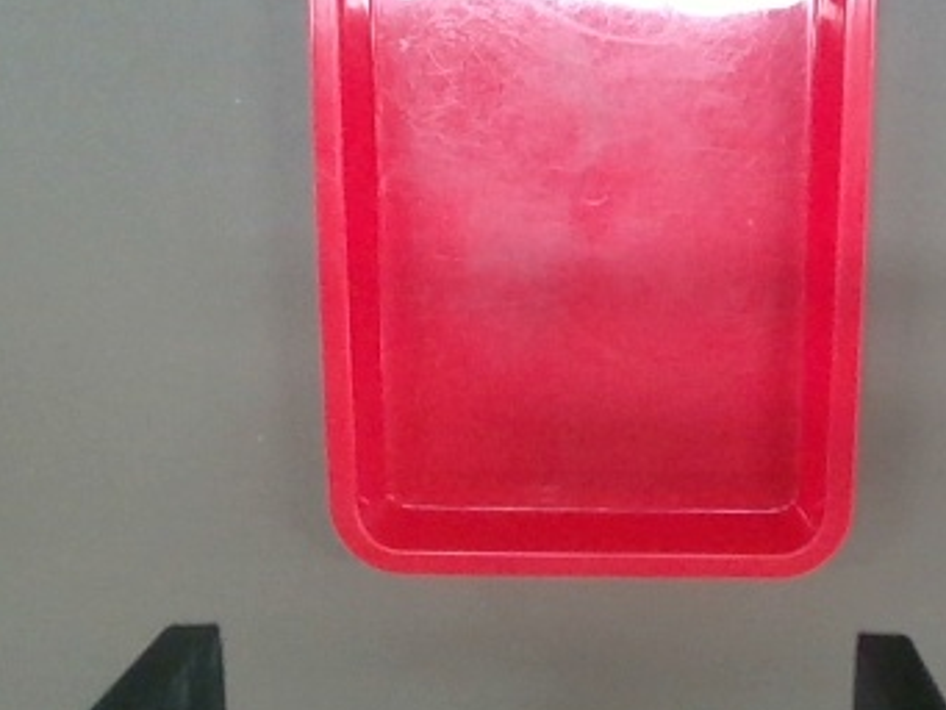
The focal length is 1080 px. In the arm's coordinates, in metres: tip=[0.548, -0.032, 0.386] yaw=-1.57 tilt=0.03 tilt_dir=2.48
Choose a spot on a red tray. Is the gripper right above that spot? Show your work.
Red tray: pixel (597, 106)
Going straight down, the gripper lands at: (606, 274)
Offset right in the picture ≈ -0.004 m
Offset up in the picture ≈ 0.085 m
Picture right, in the arm's axes = (cos(yaw), sin(yaw)) = (cos(-1.57), sin(-1.57)) = (0.001, -1.000)
Picture up, in the arm's axes = (-sin(yaw), cos(yaw)) = (1.000, 0.001)
Move = offset right × picture right + offset up × picture up = -0.004 × (0.001, -1.000) + 0.085 × (1.000, 0.001) = (0.085, 0.004) m
Goal = tip + move = (0.548, -0.032) + (0.085, 0.004) = (0.633, -0.028) m
Length of the move = √(0.085² + 0.004²) = 0.085 m
Lined up (within 0.02 m)? 0.085 ≥ 0.02, so no
